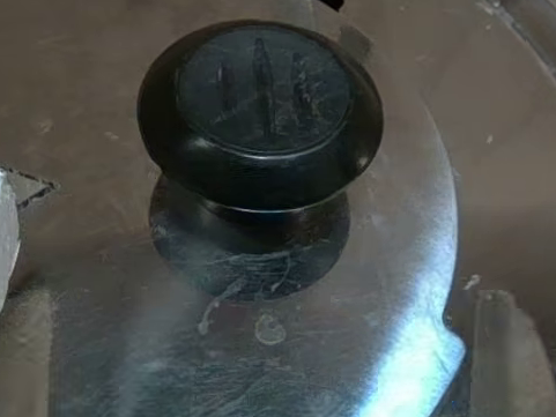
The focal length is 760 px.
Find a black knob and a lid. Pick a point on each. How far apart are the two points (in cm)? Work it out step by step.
Black knob: at (258, 110), depth ~ 12.8 cm
Lid: at (184, 410), depth ~ 12.7 cm
Offset across the image ~ 5.2 cm
Depth offset = 12.8 - 12.7 = 0.1 cm
Distance = sqrt(offset across the image**2 + depth offset**2) = sqrt(5.2**2 + 0.1**2) = 5.2 cm
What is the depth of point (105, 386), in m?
0.128
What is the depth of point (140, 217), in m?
0.145
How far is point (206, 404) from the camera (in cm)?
12.8
